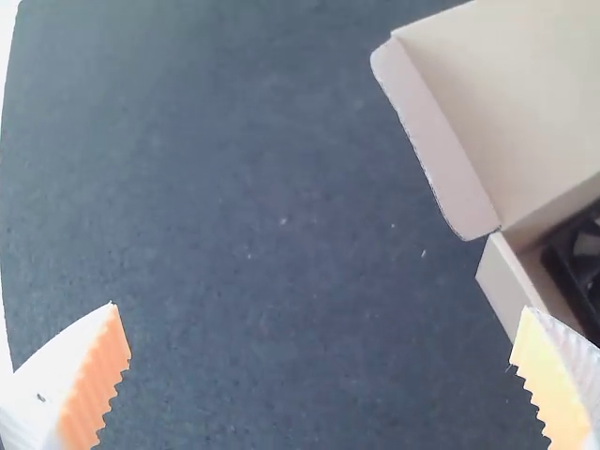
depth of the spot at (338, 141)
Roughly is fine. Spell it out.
forty centimetres
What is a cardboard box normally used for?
A cardboard box is normally used for packaging, storing or transporting items.
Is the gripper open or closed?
The gripper is open.
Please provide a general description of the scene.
The view looks down on a dark, speckled surface that is mostly bare. An open cardboard box with something black inside it stands at the right, and two pale, ridged gripper fingers are visible in the lower corners.
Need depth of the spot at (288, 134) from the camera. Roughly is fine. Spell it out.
forty-one centimetres
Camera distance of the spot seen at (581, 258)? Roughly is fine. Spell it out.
thirty-two centimetres
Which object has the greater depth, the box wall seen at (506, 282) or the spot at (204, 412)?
the spot at (204, 412)
